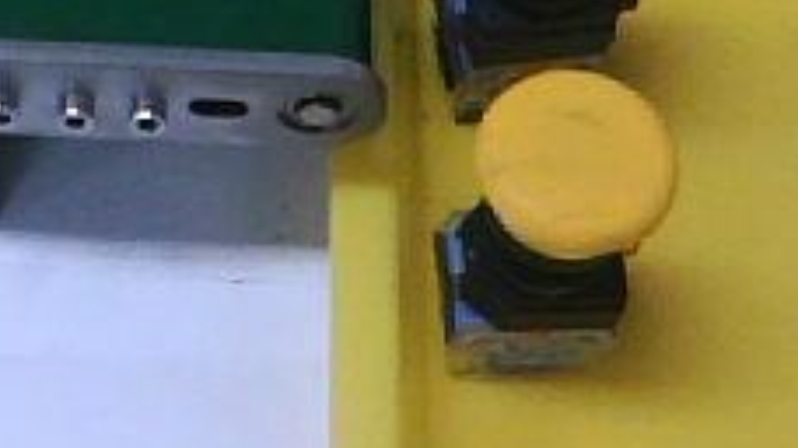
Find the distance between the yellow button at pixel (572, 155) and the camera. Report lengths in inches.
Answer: 12.4 inches
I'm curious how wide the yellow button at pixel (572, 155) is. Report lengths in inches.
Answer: 1.4 inches
